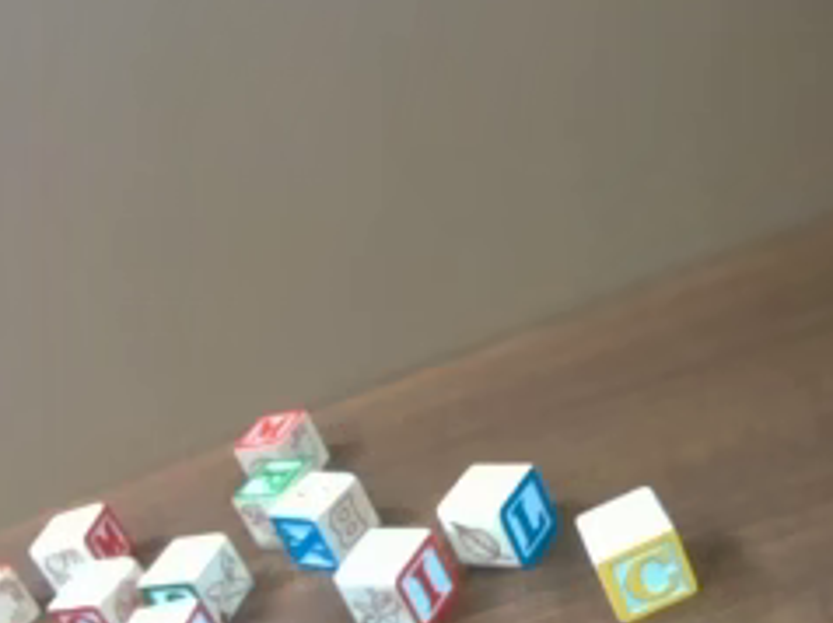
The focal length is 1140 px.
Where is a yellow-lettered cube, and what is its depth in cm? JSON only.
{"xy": [635, 554], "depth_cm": 38.2}
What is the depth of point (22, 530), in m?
0.65
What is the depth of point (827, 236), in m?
0.61
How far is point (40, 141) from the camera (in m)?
0.58
